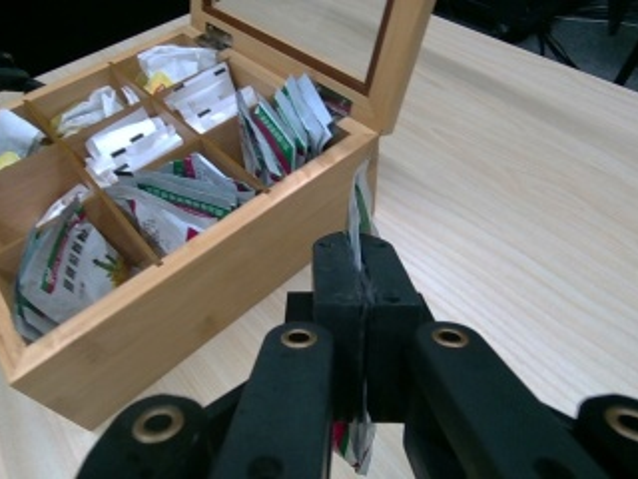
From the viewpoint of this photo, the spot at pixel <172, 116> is 0.297m away.
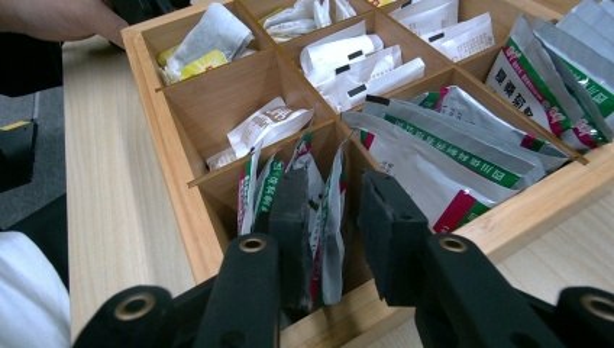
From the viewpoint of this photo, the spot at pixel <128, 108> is 0.275m away.
